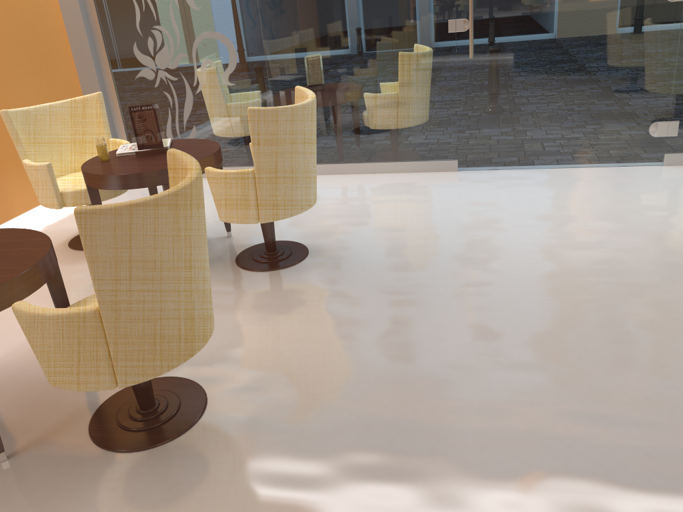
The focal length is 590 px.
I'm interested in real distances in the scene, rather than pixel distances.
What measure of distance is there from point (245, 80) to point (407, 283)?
2.90m

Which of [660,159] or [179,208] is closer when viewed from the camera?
[179,208]

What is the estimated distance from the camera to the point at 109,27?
5.37 metres

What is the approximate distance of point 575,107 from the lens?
15.7ft

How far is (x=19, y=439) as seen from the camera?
2374mm

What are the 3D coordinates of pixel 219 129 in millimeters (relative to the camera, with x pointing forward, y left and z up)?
(5544, 1147, 1191)

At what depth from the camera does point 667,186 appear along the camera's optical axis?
436 centimetres

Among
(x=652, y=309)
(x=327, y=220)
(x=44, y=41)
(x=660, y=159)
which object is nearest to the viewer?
(x=652, y=309)

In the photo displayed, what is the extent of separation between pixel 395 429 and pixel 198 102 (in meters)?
4.15

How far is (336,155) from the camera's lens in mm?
5395

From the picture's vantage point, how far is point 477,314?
294 centimetres

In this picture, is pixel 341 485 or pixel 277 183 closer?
pixel 341 485

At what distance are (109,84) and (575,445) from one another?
5.17m

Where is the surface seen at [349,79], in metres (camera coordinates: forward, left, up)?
(5.09, -0.07, 1.52)

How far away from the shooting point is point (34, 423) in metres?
2.46

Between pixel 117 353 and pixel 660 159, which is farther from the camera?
pixel 660 159

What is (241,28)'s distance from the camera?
5.11 metres

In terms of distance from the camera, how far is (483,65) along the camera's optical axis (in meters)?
4.80

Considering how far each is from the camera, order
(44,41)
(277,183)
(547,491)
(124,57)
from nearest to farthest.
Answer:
(547,491) < (277,183) < (44,41) < (124,57)

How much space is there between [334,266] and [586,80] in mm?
2679

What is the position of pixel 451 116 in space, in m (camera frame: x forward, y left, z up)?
(5.02, -0.93, 1.19)

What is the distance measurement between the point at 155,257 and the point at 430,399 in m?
1.21

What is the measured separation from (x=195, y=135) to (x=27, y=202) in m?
1.58
